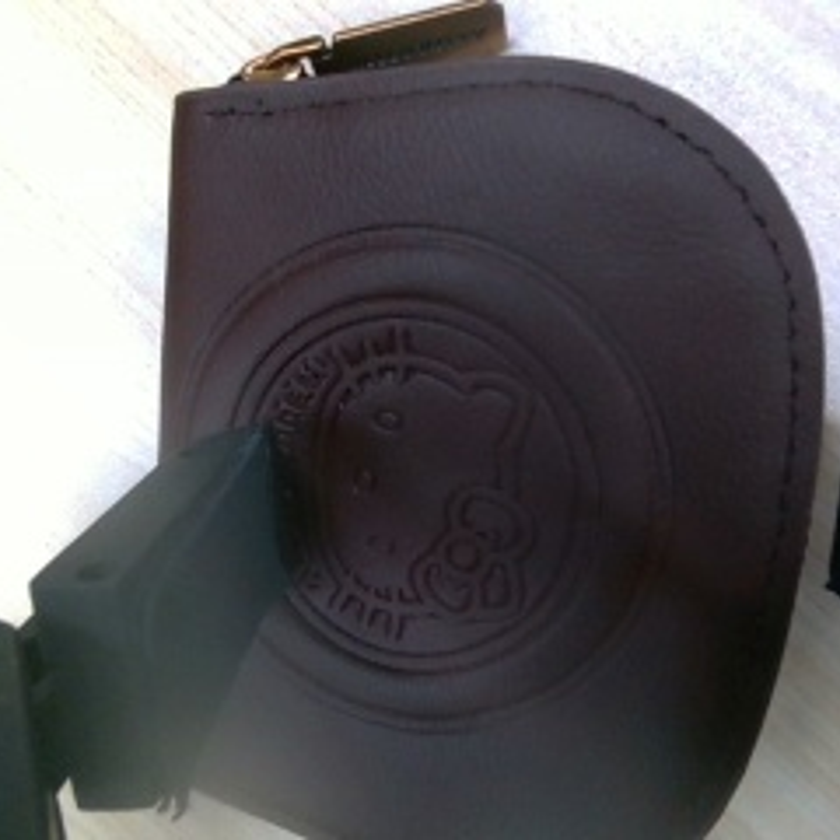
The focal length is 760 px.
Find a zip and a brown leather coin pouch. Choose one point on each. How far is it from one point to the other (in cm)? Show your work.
Zip: pixel (393, 36), depth ≈ 10.7 cm
Brown leather coin pouch: pixel (491, 278), depth ≈ 8.9 cm
Difference across the image ≈ 4.0 cm
Depth difference = 10.7 - 8.9 = 1.8 cm
Straight-line distance = sqrt(difference across the image^2 + depth difference^2) = sqrt(4.0^2 + 1.8^2) = 4.4 cm
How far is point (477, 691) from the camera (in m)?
0.098
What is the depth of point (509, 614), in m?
0.095
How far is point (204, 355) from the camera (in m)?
0.100
